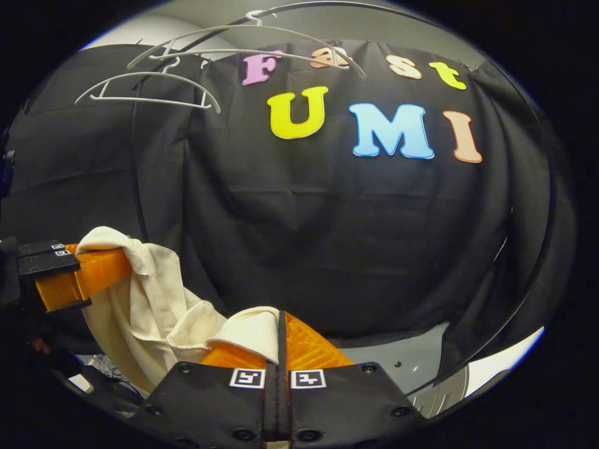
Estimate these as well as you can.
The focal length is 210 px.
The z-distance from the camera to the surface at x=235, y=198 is 88 cm.
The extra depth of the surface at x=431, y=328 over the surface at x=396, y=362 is 15 cm.
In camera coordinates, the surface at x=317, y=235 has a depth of 84 cm.
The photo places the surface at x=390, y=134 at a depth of 69 cm.
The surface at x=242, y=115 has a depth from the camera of 84 cm.
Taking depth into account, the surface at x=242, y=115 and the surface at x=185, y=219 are 69 cm apart.
